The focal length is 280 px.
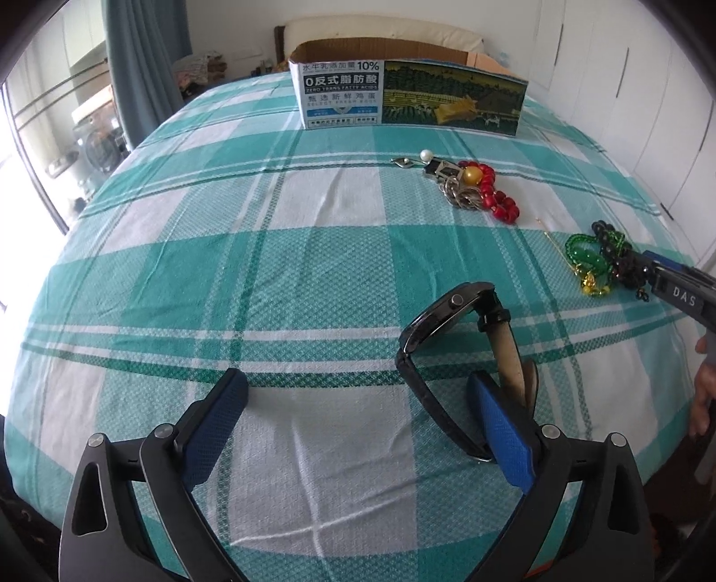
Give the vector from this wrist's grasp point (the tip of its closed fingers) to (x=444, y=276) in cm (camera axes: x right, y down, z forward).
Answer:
(4.9, -4.6, 1.6)

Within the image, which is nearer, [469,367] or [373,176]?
[469,367]

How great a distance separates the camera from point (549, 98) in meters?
1.566

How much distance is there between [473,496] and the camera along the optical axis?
3.28 inches

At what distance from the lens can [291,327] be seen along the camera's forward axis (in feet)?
0.422

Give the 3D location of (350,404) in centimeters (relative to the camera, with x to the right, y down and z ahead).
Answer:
(-0.2, 4.4, 10.9)

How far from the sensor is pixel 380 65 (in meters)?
0.205

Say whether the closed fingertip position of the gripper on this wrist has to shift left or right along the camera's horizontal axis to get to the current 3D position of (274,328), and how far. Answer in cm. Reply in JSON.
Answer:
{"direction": "left", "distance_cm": 3.9}

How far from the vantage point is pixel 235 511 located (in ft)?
0.261

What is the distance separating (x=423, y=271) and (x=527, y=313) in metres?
0.065

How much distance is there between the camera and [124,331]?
124 mm

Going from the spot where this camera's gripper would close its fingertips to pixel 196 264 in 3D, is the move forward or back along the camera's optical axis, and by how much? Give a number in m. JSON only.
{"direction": "forward", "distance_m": 0.022}

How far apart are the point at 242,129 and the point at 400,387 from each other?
0.337 meters

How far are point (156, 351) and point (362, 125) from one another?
288 mm

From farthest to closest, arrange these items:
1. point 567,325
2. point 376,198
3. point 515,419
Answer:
point 376,198
point 567,325
point 515,419

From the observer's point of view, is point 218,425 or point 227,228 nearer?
point 218,425

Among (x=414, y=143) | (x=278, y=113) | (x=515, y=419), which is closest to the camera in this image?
(x=515, y=419)

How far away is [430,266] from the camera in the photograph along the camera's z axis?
150 mm

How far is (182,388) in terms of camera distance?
0.357 ft

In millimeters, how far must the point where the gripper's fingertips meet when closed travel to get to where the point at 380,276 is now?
50

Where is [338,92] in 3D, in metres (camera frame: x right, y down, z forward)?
(-0.018, -0.211, 0.229)

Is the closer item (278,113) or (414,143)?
(414,143)

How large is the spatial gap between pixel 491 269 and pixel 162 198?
0.906 feet

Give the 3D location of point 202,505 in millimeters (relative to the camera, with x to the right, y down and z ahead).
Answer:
(-65, 89, 79)

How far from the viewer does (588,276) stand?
0.137 metres

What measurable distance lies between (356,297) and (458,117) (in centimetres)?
27.1
